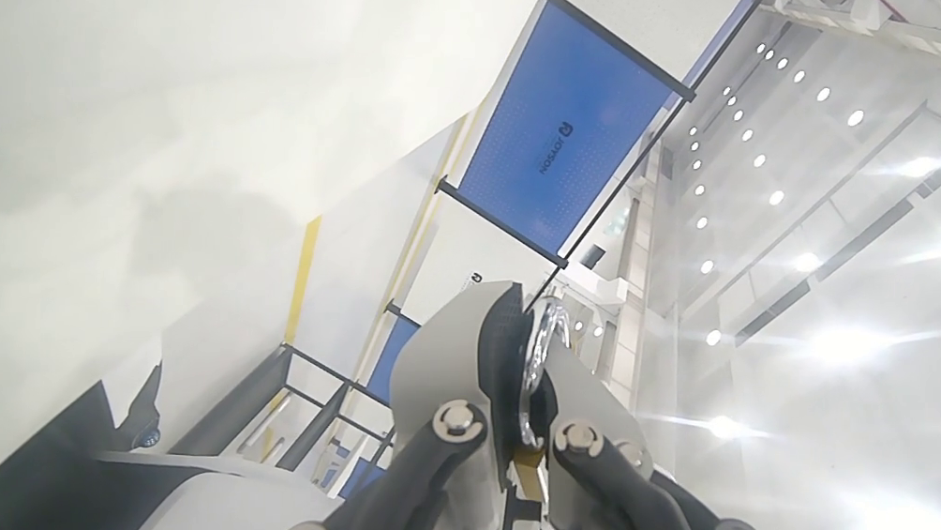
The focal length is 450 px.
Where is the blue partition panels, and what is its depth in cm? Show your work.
Pixel: (569, 142)
Edges: (489, 214), (612, 44)
Apparent size = sqrt((612 - 489)^2 + (214 - 44)^2) = 210 px
Physical size ≈ 141.0 cm
Distance = focal length * physical size / apparent size = 450 * 141.0 / 210 = 302.1 cm
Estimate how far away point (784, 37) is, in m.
7.510
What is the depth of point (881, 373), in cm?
487.1
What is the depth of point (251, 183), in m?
0.217
